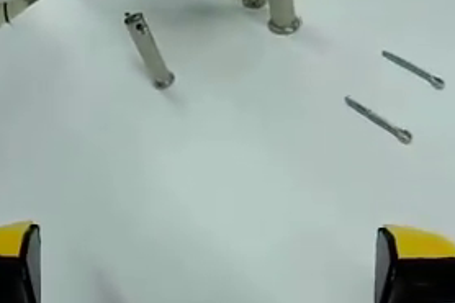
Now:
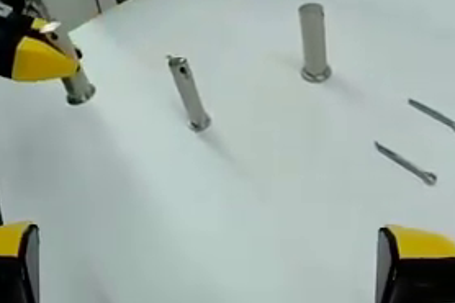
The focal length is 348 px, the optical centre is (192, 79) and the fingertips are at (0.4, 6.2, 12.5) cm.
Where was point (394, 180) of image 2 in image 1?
[366, 138]
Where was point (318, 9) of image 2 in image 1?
out of view
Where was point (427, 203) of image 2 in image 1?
[404, 165]
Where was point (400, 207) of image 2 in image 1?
[374, 169]
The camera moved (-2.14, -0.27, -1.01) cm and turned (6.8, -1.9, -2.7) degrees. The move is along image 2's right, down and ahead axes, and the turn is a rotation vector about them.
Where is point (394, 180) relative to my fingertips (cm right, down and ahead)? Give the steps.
In image 1: (366, 138)
Lens distortion: too large to triangulate
Depth by eye ≈ 18.8 cm
Right of the camera ≈ 12.8 cm
Down from the camera ≈ 6.4 cm
Offset = (right, down, depth) - fingertips = (12.8, 6.4, 18.8) - (0.4, 6.2, 12.5) = (12.4, 0.2, 6.3) cm
Between the fingers? no
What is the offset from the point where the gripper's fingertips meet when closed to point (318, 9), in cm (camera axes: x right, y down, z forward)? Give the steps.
In image 1: out of view, so can't triangulate
Depth by eye ≈ 25.3 cm
Right of the camera ≈ 9.7 cm
Down from the camera ≈ -5.4 cm
Offset = (right, down, depth) - fingertips = (9.7, -5.4, 25.3) - (0.4, 6.2, 12.5) = (9.3, -11.6, 12.8) cm
Between the fingers? no
